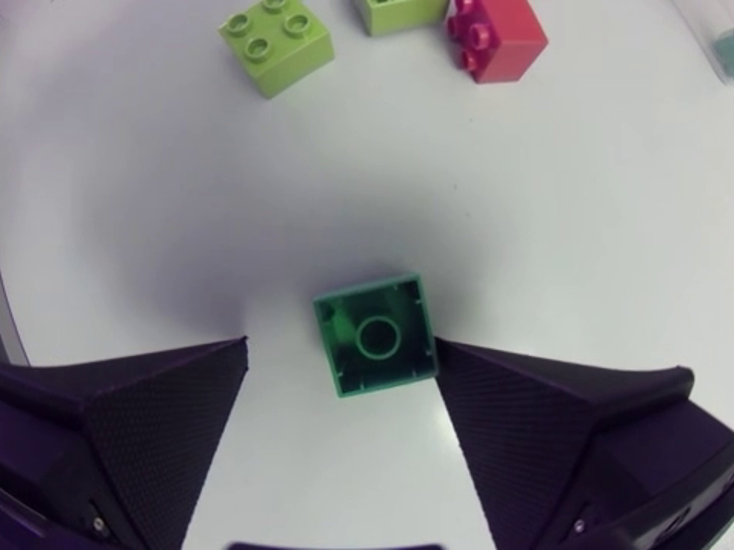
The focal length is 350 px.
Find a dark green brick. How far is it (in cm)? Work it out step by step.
Pixel: (376, 335)
Opposite edges: (365, 287), (389, 387)
Size in the image = sqrt((389 - 365)**2 + (387 - 287)**2) = 103 px
Physical size ~ 3.2 cm
Distance from the camera = focal length * physical size / size in the image = 350 * 3.2 / 103 = 10.9 cm
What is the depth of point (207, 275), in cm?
12.5
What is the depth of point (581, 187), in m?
0.113
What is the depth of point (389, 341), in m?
0.104
